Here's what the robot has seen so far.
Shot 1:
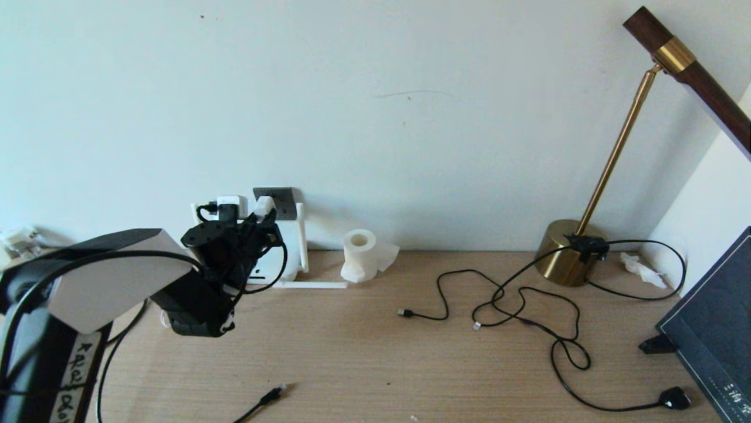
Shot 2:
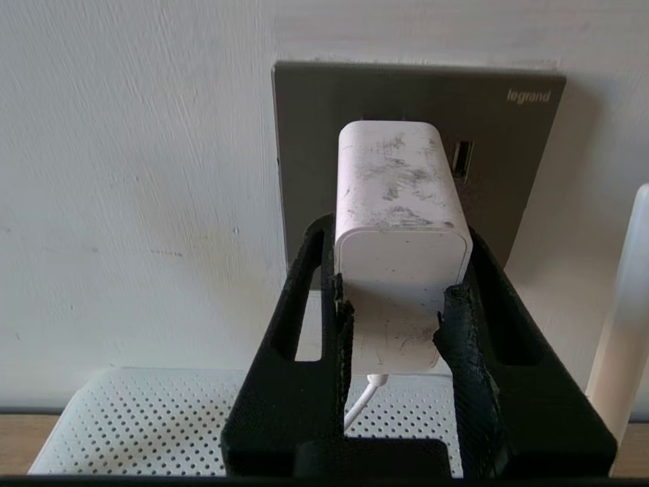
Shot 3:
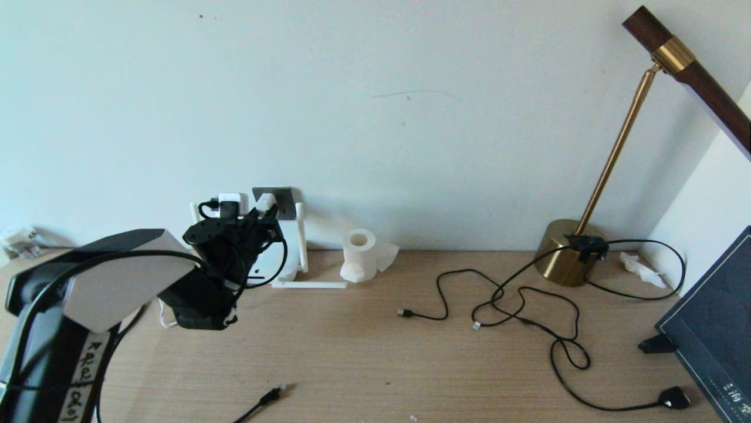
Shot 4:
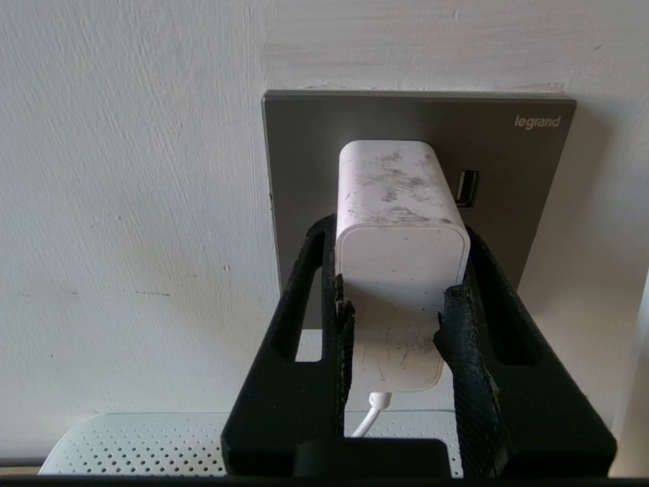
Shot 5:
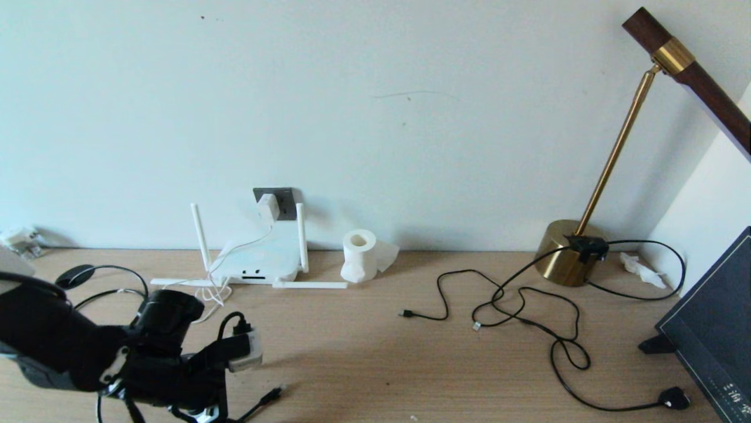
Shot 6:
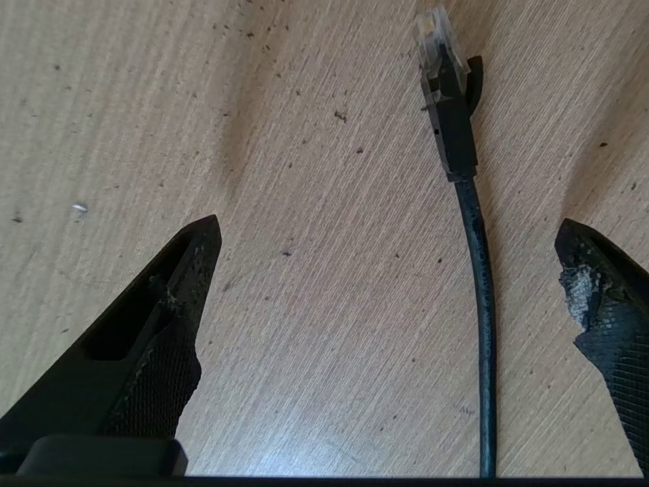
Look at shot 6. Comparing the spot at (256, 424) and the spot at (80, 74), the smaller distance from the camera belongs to the spot at (80, 74).
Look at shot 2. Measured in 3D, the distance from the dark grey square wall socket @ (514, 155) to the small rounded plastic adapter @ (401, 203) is 0.069 metres.
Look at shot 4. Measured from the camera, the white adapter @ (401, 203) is 0.101 metres away.
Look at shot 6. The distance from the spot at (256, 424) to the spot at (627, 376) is 0.116 metres.
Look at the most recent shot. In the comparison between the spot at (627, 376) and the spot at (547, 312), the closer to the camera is the spot at (627, 376).
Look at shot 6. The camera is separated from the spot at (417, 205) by 0.124 metres.
